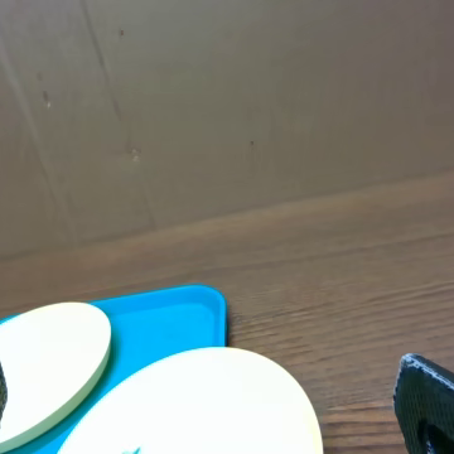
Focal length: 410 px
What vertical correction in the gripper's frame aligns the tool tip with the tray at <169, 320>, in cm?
It's 19.1 cm down in the gripper's frame.
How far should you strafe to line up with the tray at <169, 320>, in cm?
3.1 cm to the left or so.
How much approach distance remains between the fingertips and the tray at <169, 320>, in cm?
About 26.8 cm.
